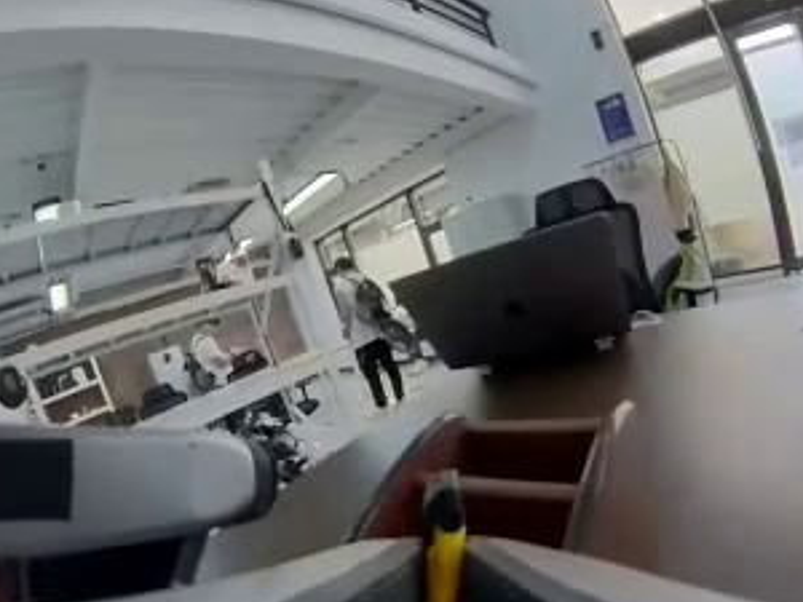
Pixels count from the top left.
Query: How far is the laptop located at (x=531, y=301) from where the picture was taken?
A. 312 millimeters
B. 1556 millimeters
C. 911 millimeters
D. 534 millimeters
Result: D
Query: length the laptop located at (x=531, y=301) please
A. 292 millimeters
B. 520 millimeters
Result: A
